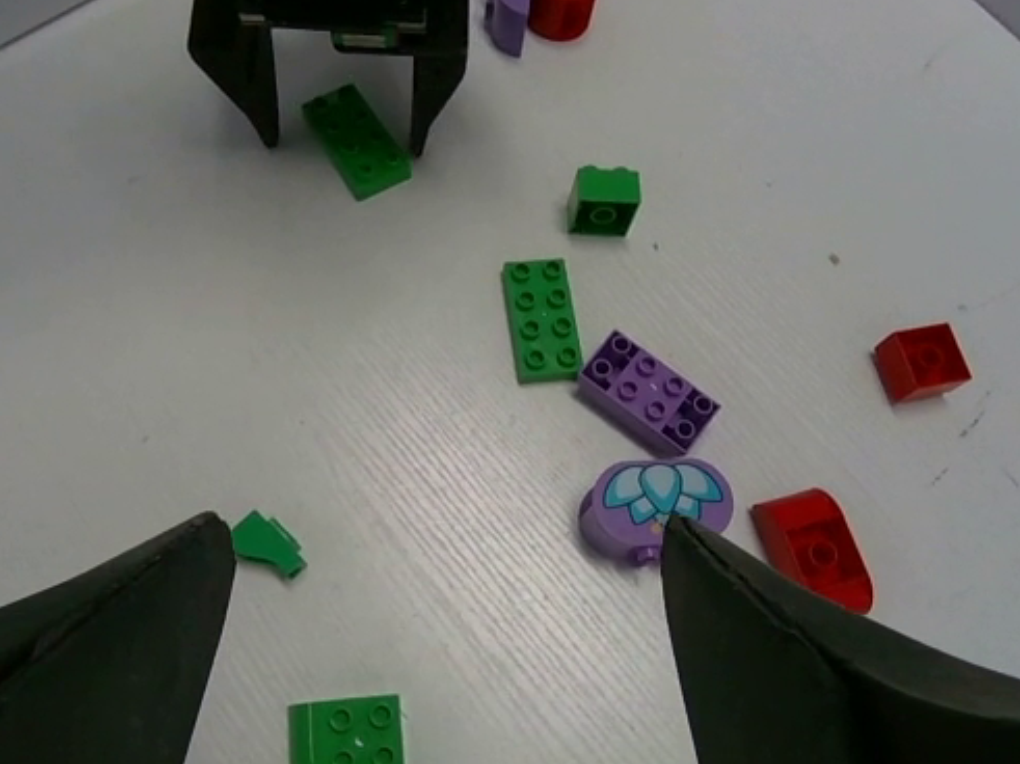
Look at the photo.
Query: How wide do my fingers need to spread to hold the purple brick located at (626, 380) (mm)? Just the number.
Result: 35
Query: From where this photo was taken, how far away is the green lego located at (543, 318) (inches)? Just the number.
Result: 16
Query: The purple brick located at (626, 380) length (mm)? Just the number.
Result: 62
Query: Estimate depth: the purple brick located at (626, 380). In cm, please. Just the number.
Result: 38
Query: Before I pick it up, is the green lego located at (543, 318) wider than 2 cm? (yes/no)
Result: Yes.
